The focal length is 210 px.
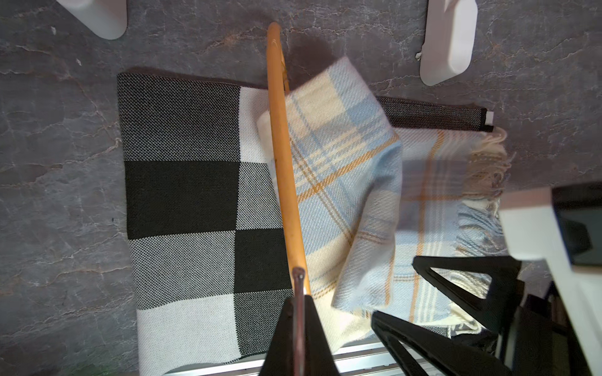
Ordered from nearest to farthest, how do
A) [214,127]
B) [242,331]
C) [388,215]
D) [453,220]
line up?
[388,215] < [214,127] < [242,331] < [453,220]

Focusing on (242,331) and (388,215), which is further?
(242,331)

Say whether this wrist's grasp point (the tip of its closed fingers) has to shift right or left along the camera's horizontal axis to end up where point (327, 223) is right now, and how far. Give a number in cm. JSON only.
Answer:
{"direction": "right", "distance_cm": 3.0}

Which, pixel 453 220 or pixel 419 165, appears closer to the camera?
pixel 419 165

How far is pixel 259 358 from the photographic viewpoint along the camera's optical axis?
279 millimetres

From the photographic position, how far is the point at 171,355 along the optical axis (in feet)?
0.797

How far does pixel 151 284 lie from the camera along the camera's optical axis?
232mm

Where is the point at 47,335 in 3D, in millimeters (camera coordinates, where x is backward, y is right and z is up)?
(-223, -266, -147)

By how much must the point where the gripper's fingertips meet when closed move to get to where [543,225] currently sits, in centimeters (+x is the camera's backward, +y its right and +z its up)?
(-0.8, 12.0, 3.3)

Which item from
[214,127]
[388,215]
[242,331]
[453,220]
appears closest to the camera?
[388,215]

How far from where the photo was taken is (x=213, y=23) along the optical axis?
0.723 feet

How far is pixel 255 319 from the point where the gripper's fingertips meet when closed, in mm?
204

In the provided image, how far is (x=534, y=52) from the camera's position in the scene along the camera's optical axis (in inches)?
12.44

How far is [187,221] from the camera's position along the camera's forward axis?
231mm

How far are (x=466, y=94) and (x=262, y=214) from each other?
32.3 centimetres

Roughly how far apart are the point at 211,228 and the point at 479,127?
0.381 metres

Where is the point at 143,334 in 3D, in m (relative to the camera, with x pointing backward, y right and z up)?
(-0.232, -0.170, -0.153)

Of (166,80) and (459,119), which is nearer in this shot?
(166,80)

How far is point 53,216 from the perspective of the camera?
0.692 feet

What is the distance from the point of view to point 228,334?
25.5 centimetres

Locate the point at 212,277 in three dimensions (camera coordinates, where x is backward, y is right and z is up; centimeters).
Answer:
(-24.5, -9.9, -9.9)

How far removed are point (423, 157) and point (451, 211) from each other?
0.089 m

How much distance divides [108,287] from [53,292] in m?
0.049

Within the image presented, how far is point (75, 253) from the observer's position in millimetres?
219

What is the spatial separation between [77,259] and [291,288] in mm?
232

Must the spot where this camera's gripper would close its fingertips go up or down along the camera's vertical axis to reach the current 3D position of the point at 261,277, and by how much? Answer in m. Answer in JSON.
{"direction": "down", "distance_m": 0.053}

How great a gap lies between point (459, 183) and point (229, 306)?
32.9cm
